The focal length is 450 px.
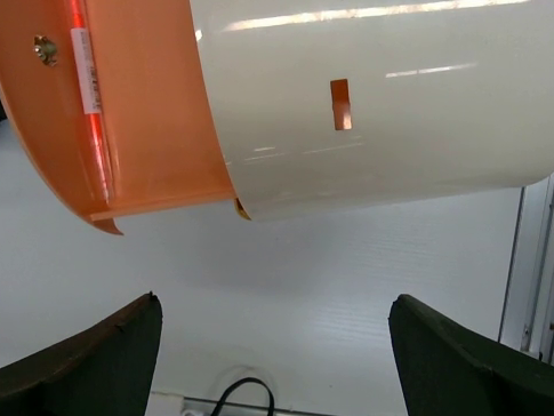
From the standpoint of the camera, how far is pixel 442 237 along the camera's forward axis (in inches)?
16.96

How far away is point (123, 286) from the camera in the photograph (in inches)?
19.00

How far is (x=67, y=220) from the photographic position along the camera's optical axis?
19.01 inches

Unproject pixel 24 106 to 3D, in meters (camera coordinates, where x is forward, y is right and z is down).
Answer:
(0.227, -0.125, -0.050)

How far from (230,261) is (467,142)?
0.300 m

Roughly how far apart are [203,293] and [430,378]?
1.257 ft

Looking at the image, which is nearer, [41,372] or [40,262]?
[41,372]

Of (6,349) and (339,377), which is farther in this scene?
(6,349)

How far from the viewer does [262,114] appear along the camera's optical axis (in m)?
0.198

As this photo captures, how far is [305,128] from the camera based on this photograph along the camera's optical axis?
0.659 feet

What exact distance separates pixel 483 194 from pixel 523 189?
0.135 feet

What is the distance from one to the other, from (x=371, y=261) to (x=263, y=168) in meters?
0.258

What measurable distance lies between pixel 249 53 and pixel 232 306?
32.8 centimetres

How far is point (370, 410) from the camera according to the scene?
1.503 ft

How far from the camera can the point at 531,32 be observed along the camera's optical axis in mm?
179

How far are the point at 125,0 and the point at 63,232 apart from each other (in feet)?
0.985

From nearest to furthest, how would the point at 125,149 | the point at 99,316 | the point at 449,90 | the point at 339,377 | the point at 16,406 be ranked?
the point at 16,406
the point at 449,90
the point at 125,149
the point at 339,377
the point at 99,316

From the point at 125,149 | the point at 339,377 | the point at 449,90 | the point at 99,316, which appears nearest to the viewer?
the point at 449,90

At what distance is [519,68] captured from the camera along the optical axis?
0.185 metres

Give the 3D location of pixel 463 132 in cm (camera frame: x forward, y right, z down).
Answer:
(20.4, 8.4, -3.4)

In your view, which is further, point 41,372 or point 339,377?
point 339,377

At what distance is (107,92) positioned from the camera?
0.274 metres

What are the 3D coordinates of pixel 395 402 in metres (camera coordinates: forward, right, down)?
(0.454, 0.124, 0.204)
